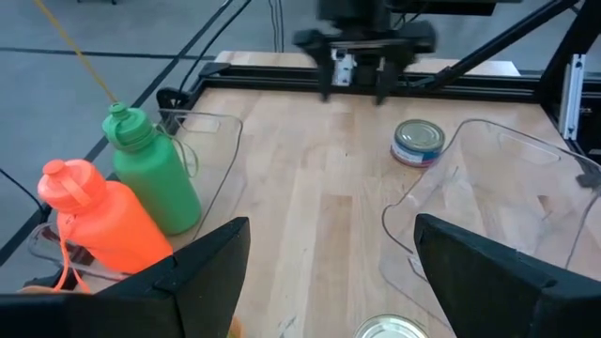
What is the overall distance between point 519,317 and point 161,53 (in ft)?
9.784

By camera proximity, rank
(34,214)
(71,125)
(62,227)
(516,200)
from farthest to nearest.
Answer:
1. (71,125)
2. (34,214)
3. (516,200)
4. (62,227)

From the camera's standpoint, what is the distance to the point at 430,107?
2.033 ft

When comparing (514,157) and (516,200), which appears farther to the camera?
(514,157)

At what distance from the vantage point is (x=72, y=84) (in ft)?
7.498

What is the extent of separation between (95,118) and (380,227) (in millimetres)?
2192

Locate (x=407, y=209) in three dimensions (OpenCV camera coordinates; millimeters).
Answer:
(154, 56, 451)

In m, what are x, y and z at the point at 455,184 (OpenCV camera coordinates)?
(0.242, 0.019, 0.480)

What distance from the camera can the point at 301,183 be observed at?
1.618 ft

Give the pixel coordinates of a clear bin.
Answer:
(211, 149)

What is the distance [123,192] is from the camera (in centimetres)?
31.5

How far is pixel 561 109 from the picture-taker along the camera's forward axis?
55.6 cm

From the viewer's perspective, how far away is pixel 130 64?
8.075 feet

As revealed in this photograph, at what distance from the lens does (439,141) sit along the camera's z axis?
489 millimetres

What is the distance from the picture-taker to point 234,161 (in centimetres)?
53.3

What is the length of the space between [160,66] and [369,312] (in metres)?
2.610

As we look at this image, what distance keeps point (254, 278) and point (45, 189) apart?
0.239 meters

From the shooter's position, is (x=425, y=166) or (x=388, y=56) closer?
(x=388, y=56)
